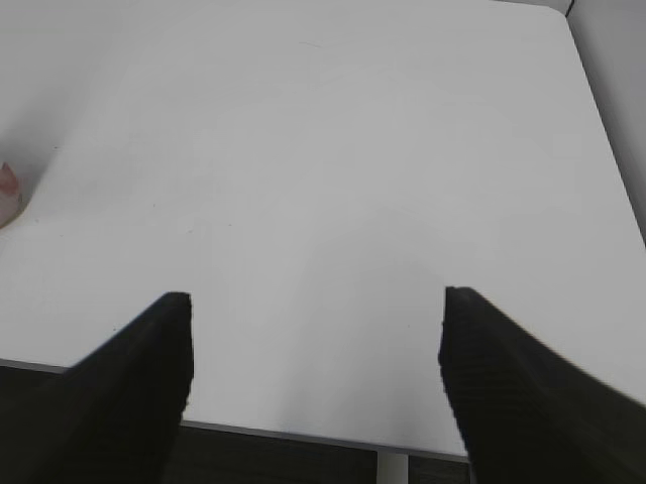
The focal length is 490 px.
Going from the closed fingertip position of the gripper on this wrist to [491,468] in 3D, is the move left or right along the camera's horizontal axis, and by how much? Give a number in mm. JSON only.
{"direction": "right", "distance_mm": 33}

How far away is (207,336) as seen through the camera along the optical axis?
365 millimetres

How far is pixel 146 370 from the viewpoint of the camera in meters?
0.091

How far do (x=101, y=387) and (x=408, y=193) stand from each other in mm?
396

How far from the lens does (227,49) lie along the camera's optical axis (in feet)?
1.829

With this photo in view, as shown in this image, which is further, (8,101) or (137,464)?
(8,101)

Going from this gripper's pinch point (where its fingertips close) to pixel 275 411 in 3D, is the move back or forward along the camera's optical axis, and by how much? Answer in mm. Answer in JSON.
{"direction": "forward", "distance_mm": 216}

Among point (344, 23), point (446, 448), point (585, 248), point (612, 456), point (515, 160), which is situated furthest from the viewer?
point (344, 23)

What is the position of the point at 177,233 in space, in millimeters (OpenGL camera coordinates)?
(-124, -8, -415)

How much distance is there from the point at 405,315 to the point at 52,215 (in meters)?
0.302

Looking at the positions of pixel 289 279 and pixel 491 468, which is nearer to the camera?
pixel 491 468

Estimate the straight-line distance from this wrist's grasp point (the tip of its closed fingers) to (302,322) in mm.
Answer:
260

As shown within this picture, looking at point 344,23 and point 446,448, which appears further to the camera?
point 344,23

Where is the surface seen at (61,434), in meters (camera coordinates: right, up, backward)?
(-0.035, -0.028, -0.066)

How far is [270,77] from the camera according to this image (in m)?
0.536

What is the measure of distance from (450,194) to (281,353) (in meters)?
0.214

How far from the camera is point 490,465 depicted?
95 mm

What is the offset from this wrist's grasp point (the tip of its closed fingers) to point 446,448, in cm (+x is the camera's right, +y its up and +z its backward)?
(8.2, -12.4, -21.0)

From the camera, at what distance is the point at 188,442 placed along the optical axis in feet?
3.670

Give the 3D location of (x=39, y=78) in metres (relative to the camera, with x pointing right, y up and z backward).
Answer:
(-0.293, 0.149, -0.512)

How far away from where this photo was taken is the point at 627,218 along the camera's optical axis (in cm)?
45.2

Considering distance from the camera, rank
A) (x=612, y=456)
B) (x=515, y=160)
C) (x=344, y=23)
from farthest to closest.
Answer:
(x=344, y=23), (x=515, y=160), (x=612, y=456)

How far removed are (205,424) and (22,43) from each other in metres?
0.463

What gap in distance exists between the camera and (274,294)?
387 mm

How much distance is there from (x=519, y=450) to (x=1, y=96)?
566 millimetres

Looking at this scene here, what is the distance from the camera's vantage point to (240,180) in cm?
45.1

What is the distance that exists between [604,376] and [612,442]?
0.356 metres
